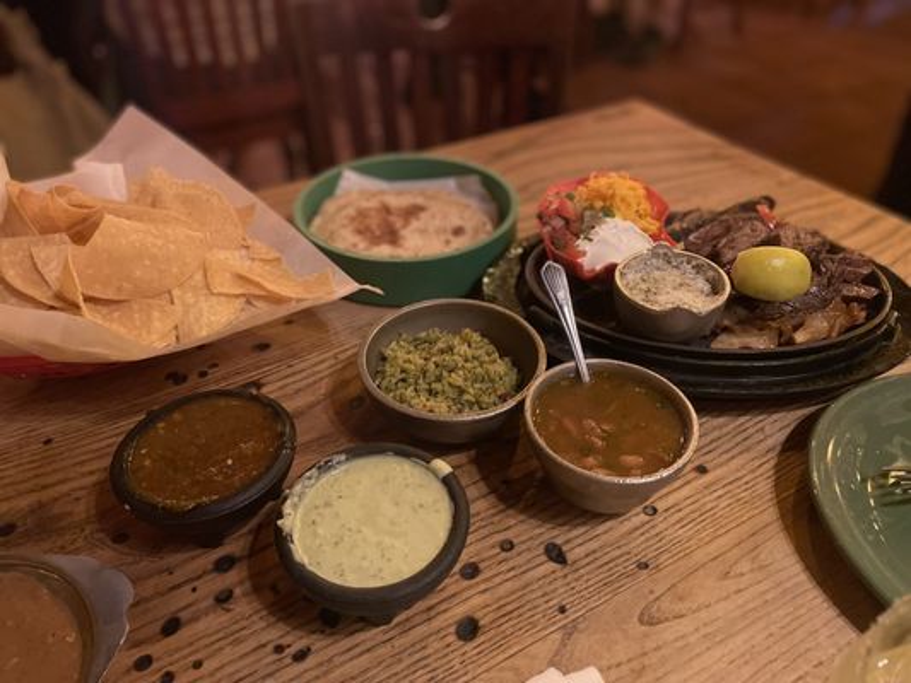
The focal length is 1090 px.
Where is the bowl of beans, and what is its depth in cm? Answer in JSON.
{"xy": [609, 432], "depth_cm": 71.3}
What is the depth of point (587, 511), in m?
0.72
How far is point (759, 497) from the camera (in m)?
0.72
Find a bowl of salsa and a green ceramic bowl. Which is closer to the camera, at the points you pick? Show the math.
Bowl of salsa: pixel (204, 461), depth: about 69.1 cm
Green ceramic bowl: pixel (412, 268), depth: about 86.7 cm
Compare the depths: 69.1 < 86.7
Closer to the camera: bowl of salsa
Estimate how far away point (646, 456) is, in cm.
69.5
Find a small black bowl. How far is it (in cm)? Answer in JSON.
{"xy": [392, 593], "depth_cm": 61.6}
